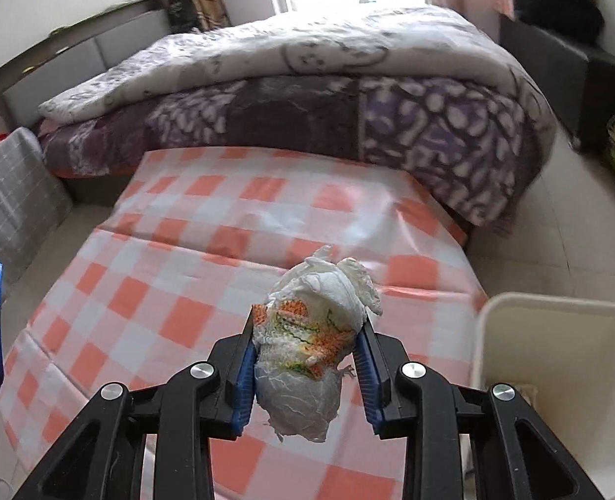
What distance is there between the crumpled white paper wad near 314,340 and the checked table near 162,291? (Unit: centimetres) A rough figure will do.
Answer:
33 centimetres
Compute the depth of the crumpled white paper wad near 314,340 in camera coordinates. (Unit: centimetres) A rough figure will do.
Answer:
9 centimetres
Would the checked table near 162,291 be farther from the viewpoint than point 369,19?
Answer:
no
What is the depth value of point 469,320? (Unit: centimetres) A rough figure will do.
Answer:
26 centimetres
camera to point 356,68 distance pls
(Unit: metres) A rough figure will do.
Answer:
0.47 metres
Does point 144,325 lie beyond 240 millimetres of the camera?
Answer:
yes
